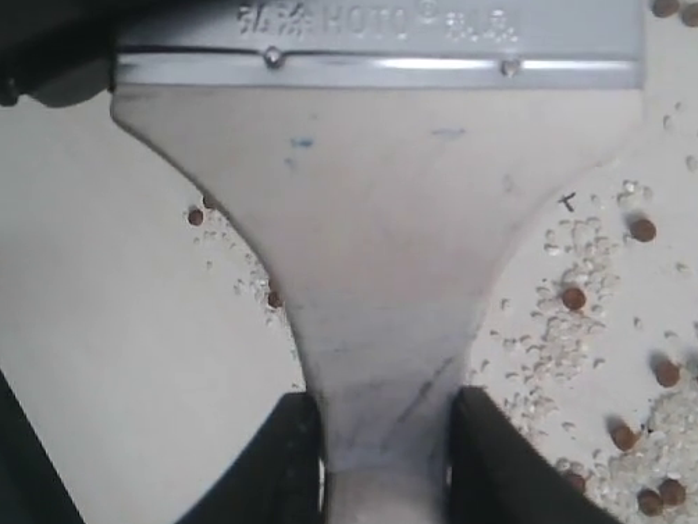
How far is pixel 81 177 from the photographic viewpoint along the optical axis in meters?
0.393

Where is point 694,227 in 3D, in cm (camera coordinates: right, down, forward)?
(11.0, -1.1, 21.7)

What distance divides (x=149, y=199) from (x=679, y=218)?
0.838ft

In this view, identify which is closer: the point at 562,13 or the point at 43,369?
the point at 562,13

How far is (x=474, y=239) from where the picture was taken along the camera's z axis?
0.326ft

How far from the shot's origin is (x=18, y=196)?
42.8cm

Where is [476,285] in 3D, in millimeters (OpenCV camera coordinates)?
(19, 4, 101)

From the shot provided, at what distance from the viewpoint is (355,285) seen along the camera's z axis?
101 mm

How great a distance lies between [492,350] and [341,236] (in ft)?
0.562

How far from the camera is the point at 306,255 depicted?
0.328ft

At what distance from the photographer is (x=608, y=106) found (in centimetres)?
9.6

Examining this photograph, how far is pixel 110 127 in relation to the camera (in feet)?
1.240

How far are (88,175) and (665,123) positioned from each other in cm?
30.1

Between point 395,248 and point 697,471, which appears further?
point 697,471

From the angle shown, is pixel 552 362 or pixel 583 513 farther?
pixel 552 362

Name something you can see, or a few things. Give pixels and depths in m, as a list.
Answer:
- paint brush [388, 195]: 0.098 m

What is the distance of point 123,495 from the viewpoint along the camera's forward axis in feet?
1.267
